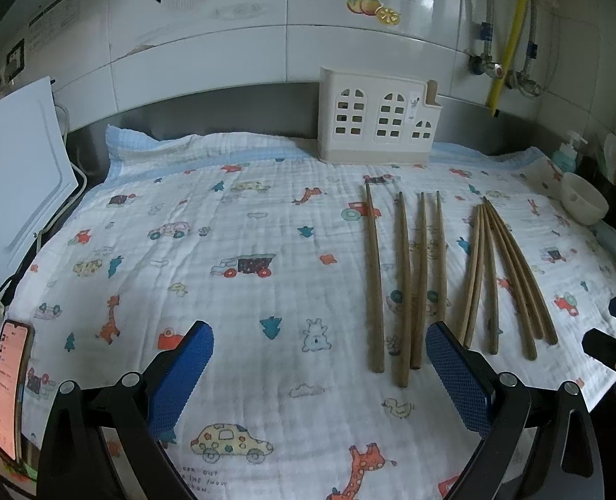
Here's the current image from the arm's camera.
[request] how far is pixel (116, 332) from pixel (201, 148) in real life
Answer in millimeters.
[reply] around 320 millimeters
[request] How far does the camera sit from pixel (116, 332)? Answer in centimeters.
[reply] around 17.0 centimeters
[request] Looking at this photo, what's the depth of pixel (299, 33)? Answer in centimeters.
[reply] around 32.7 centimeters
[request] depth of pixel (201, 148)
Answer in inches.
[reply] around 15.2 inches
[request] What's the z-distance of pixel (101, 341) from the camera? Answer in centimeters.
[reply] around 16.2 centimeters
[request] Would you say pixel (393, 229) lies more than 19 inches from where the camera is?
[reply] no
